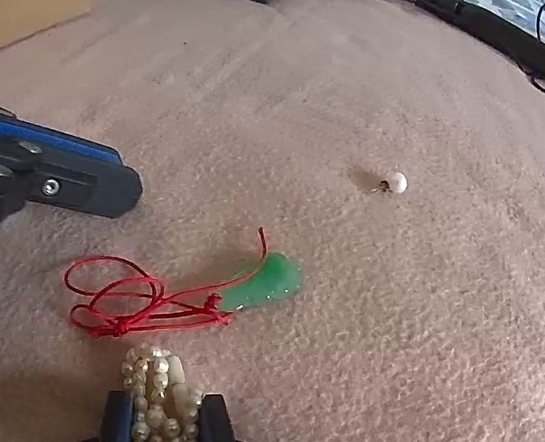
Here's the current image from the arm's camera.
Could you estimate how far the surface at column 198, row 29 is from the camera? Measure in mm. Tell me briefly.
I'd say 292 mm.

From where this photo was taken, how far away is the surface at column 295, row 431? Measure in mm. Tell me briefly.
116 mm.

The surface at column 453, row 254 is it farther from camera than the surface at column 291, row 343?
Yes

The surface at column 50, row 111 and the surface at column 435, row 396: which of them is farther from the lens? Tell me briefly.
The surface at column 50, row 111 is farther.

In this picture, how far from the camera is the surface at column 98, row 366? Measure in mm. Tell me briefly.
Looks like 119 mm.

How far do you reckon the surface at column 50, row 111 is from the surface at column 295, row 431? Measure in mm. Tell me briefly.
Best guess: 183 mm.

